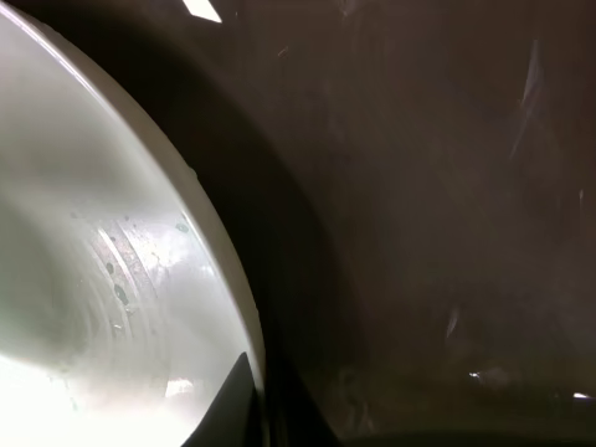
- What is the distance between the camera and the spot at pixel column 510, row 128 (centimetres)?
- About 6.9 cm
- Estimate how far from the lens the spot at pixel column 419, row 167 is. In centimetres, please.
- About 7.5 cm
- nearer the camera? the spot at pixel column 394, row 35 or the spot at pixel column 164, row 306
- The spot at pixel column 394, row 35
- What is the distance between the camera and the spot at pixel column 317, row 392 (centimetres)?
- About 10.3 cm
- Estimate depth: the spot at pixel column 426, row 52. In centimetres, please.
- About 6.8 cm
- What's the depth to the spot at pixel column 191, row 178 (centimetres)?
- About 8.7 cm
